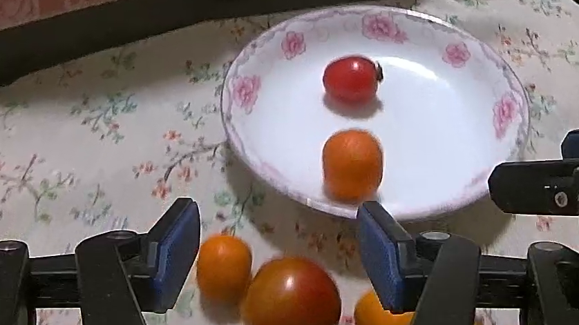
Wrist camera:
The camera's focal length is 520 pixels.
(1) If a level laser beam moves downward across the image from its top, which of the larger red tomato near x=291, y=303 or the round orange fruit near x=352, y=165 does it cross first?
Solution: the round orange fruit
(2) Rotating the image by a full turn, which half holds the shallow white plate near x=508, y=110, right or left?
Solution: right
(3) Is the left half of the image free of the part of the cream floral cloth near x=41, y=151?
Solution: no
